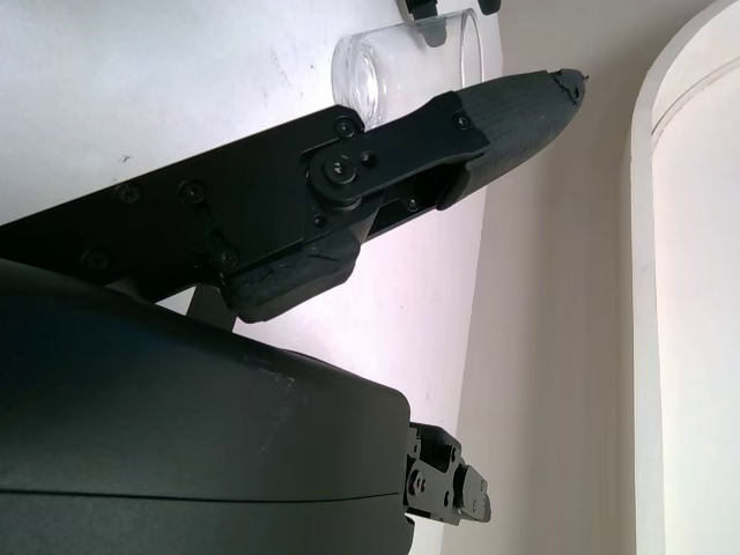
Q: What is the distance between the camera and the spot at pixel (179, 427)? No need to be exact.
A: 6 centimeters
Q: how far apart the spot at pixel (371, 71) and the spot at pixel (452, 32)
No need to be exact.
A: 6 centimeters
Q: Which sits closer to the camera, the spot at pixel (347, 72) or the spot at pixel (82, 386), in this frame?
A: the spot at pixel (82, 386)
